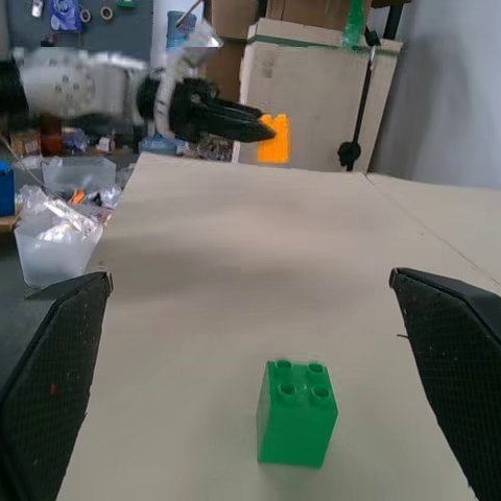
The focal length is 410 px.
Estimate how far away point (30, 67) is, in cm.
35.0
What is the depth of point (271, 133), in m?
0.39
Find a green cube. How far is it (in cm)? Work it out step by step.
Position in the image: (297, 411)
Edge pixels: (292, 464), (301, 364)
Span in pixels = √((301 - 292)² + (464 - 364)²) = 100 px
Physical span ≈ 4.7 cm
Depth = focal length × physical span / span in pixels = 410 × 4.7 / 100 = 19.3 cm
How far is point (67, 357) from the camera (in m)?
0.07
